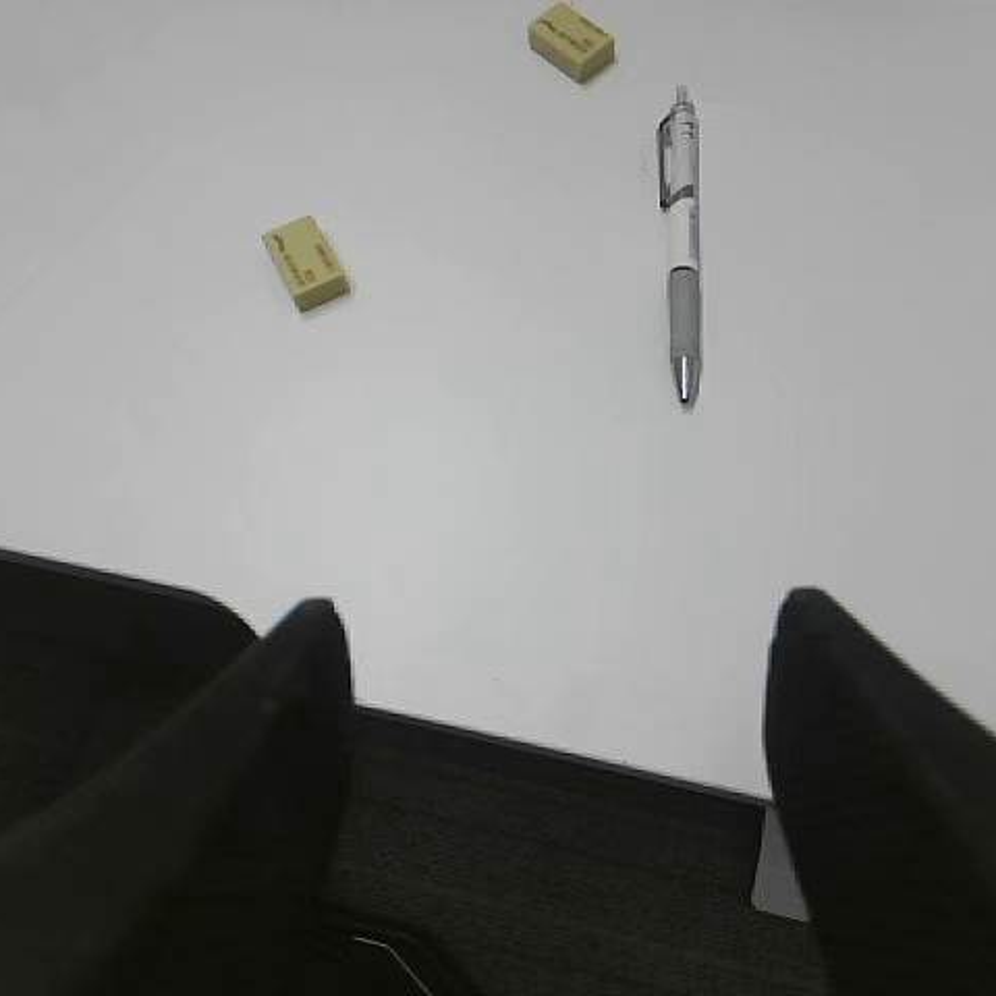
Input: Give the distance from the end effector fingertips to the pen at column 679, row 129. Report lengths in centimetres.
Output: around 33.6cm
Input: how far is the small yellow eraser at column 310, row 268 in front of gripper along the direction its pointing
Report lengths in centimetres.
Output: around 28.3cm
Input: Which way is the small yellow eraser at column 310, row 268 from the gripper, left or right?
Output: left
